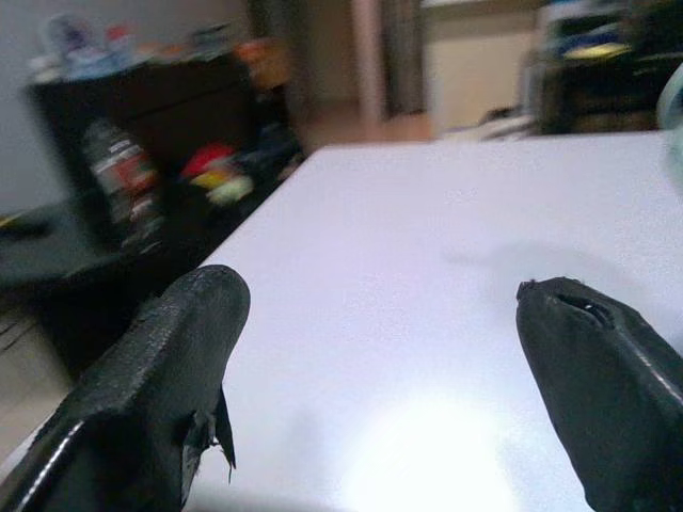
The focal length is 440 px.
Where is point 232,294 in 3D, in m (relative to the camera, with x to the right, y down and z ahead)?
(-0.024, 0.008, 0.093)

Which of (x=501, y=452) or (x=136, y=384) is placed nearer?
(x=136, y=384)

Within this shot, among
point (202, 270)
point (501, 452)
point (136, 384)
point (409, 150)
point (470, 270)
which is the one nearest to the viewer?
point (136, 384)

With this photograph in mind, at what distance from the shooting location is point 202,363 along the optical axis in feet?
0.246

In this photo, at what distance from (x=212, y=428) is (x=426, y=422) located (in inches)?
7.86

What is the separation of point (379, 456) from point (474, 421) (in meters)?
0.058

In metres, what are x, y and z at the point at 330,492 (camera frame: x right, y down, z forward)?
(-0.008, 0.122, 0.223)

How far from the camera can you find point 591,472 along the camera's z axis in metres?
0.074

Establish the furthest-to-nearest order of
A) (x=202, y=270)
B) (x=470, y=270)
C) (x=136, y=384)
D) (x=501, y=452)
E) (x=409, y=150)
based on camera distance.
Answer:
(x=409, y=150) > (x=470, y=270) > (x=501, y=452) > (x=202, y=270) > (x=136, y=384)

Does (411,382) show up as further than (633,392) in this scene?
Yes

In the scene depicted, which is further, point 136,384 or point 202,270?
point 202,270

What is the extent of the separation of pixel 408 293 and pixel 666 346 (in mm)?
294

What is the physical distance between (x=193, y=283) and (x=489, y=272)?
1.091ft

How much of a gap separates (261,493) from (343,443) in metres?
0.050

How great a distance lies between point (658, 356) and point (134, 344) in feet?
0.259

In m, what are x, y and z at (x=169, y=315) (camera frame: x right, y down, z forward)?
(-0.030, 0.010, 0.073)

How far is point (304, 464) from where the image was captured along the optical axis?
23.8 centimetres

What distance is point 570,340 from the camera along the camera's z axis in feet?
0.260

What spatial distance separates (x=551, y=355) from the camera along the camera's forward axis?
8.6 cm

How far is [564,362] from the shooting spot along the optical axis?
0.082 m

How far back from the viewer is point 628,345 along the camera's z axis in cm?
6.8

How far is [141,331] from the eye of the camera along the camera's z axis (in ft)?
0.224

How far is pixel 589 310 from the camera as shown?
78 mm
